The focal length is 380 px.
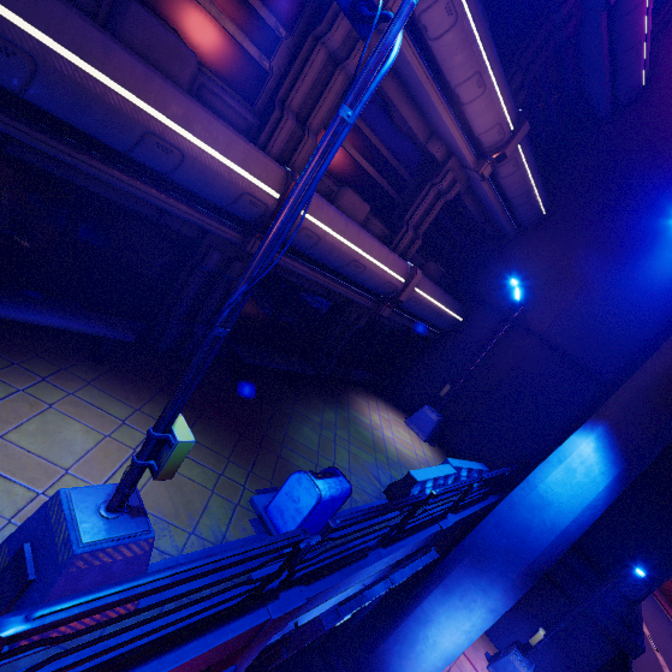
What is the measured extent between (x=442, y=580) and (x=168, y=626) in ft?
23.8

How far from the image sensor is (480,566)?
826 centimetres

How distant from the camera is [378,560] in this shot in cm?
626

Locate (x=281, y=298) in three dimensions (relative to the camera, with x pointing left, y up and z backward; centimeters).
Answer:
(145, 98, -1051)

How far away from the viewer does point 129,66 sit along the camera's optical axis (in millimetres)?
5137

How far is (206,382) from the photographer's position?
863 cm

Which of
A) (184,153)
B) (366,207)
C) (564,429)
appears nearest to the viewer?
(184,153)

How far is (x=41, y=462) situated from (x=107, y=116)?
14.8 ft

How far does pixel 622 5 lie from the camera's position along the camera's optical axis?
10159 mm

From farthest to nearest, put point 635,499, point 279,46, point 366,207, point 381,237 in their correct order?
point 635,499 → point 381,237 → point 366,207 → point 279,46

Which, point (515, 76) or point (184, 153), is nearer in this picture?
point (184, 153)

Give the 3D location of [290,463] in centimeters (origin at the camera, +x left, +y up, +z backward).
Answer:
(93, -264, -783)

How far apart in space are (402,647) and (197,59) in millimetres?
12739

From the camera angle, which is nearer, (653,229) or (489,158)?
(489,158)

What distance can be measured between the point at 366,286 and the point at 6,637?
9543 mm

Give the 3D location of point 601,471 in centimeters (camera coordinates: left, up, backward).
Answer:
(-622, -319, -868)

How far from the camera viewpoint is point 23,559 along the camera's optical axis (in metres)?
3.42

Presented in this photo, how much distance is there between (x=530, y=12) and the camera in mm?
9844

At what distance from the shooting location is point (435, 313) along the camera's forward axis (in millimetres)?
13332

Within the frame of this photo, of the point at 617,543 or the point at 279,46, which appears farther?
the point at 617,543

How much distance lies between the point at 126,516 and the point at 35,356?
4143 millimetres

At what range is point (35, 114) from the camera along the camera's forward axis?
515 cm

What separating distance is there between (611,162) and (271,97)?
11988 mm
